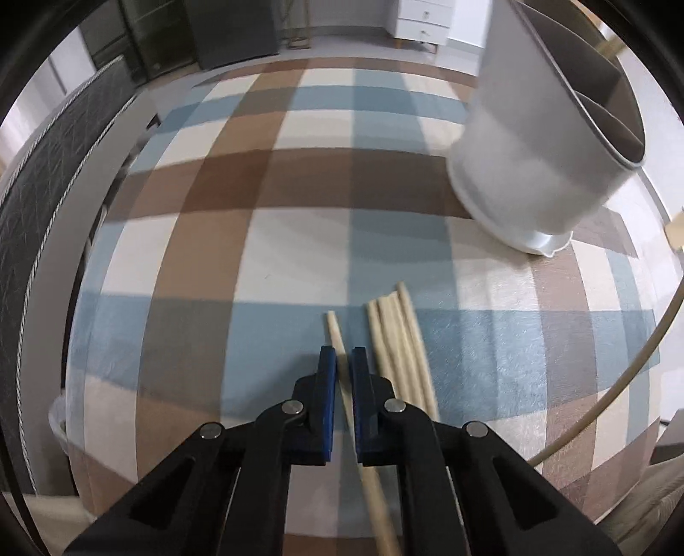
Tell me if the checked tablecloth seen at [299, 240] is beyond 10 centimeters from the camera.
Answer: Yes
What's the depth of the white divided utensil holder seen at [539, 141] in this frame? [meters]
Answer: 0.080 meters, roughly.
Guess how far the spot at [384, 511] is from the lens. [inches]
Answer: 3.9 inches from the camera.
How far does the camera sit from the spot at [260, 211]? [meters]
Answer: Looks like 0.165 meters.
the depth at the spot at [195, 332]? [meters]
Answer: Somewhere near 0.136 meters.
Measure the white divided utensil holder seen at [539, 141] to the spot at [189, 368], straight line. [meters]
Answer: They're about 0.215 meters apart.
